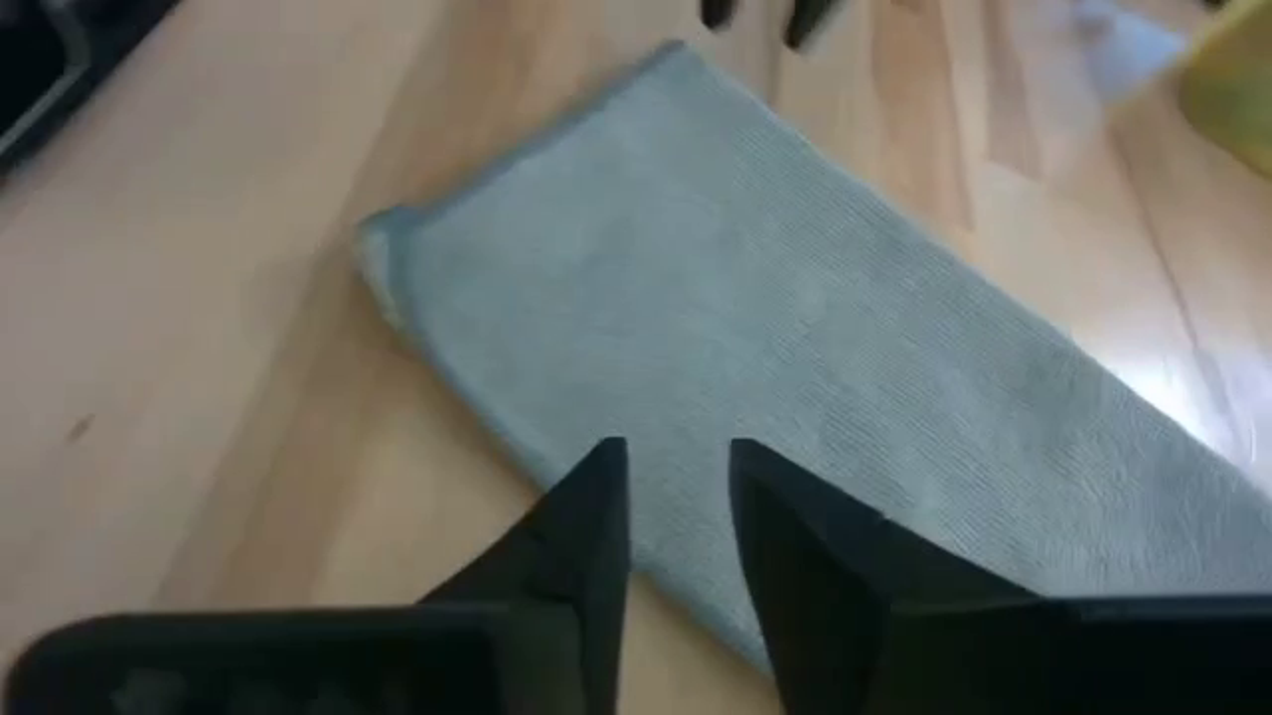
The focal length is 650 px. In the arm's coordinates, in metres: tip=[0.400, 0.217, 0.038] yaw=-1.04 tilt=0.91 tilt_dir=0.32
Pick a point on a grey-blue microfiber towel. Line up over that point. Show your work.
Grey-blue microfiber towel: at (668, 290)
Where the gripper would land: (624, 539)
Gap right in the image ≈ 0.013 m
Gap up in the image ≈ 0.073 m
Image right, in the arm's axes = (cos(yaw), sin(yaw)) = (cos(-1.04), sin(-1.04)) = (0.506, -0.862)
Image up, in the arm's axes = (-sin(yaw), cos(yaw)) = (0.862, 0.506)
Move = gap right × image right + gap up × image up = 0.013 × (0.506, -0.862) + 0.073 × (0.862, 0.506) = (0.070, 0.026) m
New position = tip + move = (0.400, 0.217) + (0.070, 0.026) = (0.470, 0.243) m
Distance to move = √(0.070² + 0.026²) = 0.075 m
Lined up to begin with (within 0.02 m)? 0.075 ≥ 0.02, so no
